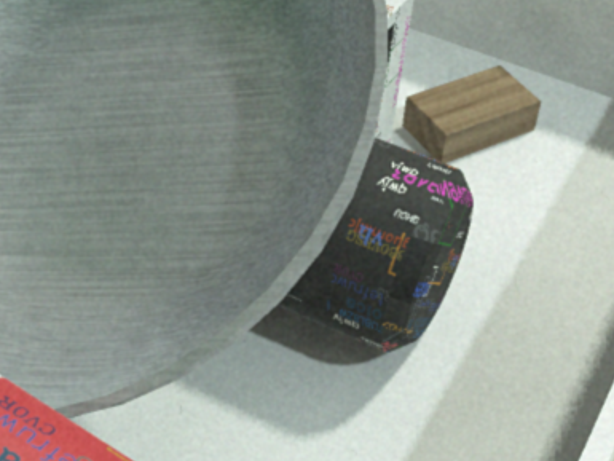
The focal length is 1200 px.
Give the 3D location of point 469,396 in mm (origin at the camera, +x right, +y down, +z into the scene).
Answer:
(55, 56, 399)

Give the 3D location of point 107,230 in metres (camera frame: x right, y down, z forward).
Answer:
(-0.058, 0.000, 0.354)

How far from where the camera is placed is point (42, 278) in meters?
0.35

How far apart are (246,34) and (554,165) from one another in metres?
0.18

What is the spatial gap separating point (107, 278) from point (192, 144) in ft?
0.15

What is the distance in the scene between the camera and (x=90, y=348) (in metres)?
0.33

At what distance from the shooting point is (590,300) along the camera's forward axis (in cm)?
43.4

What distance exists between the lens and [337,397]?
0.40 metres

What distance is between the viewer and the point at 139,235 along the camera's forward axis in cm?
35.0

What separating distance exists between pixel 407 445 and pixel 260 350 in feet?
0.20

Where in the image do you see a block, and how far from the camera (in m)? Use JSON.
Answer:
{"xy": [471, 114], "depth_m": 0.484}

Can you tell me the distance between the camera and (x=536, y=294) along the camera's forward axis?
43.5 cm

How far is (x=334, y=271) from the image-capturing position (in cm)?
37.6

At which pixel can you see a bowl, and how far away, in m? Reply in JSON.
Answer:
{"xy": [77, 133], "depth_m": 0.371}

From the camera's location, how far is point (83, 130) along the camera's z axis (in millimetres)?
371
